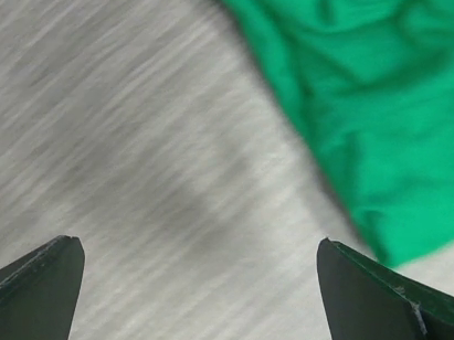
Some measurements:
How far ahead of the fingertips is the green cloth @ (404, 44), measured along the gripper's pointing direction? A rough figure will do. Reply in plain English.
Along where the gripper points, the separation between its tips and the green cloth @ (404, 44) is 7 cm.
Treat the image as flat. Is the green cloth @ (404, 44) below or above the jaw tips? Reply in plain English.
The green cloth @ (404, 44) appears above the jaw tips in the image.
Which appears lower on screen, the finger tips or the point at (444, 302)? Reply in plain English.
In the 2D image, the point at (444, 302) appears lower than the finger tips.
